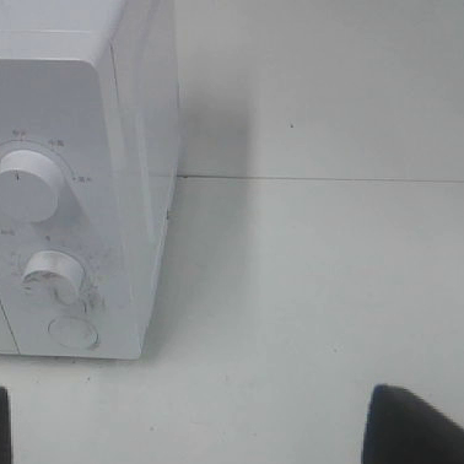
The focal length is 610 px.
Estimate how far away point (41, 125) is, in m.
0.315
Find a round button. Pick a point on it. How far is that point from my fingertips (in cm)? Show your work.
Where the fingertips would meet: pixel (189, 430), depth ≈ 12.0 cm
Round button: pixel (28, 183), depth ≈ 32.2 cm
Forward = object depth - fingertip depth = 32.2 - 12.0 = 20.2 cm
Right of the fingertips ≈ -8.4 cm
Down from the fingertips ≈ -7.7 cm
Total distance = sqrt(forward^2 + right^2 + down^2) = sqrt(20.2^2 + (-8.4)^2 + (-7.7)^2) = 23.2 cm
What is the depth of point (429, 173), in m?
0.624
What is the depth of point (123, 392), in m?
0.456
